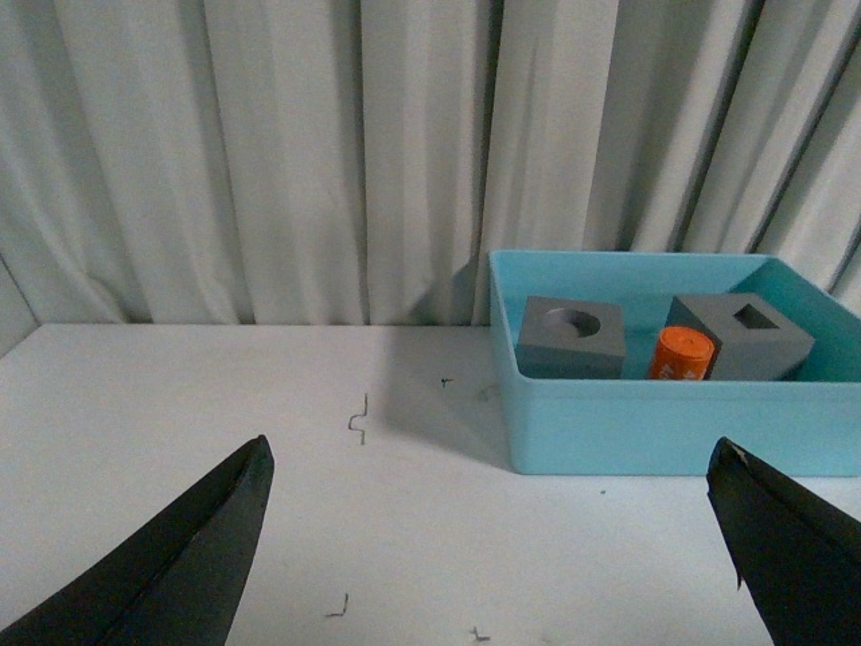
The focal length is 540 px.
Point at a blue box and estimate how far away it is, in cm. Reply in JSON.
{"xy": [643, 440], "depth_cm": 41.6}
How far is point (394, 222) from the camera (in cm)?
55.6
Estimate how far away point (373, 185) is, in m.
0.533
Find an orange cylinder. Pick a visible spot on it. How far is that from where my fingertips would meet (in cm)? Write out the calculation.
Where the fingertips would meet: at (477, 444), depth ≈ 10.2 cm
Orange cylinder: at (682, 350), depth ≈ 44.8 cm
Ahead = object depth - fingertip depth = 44.8 - 10.2 = 34.6 cm
Right of the fingertips ≈ 20.3 cm
Down from the fingertips ≈ -0.5 cm
Distance = sqrt(ahead^2 + right^2 + down^2) = sqrt(34.6^2 + 20.3^2 + (-0.5)^2) = 40.1 cm
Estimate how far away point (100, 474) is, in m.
0.443
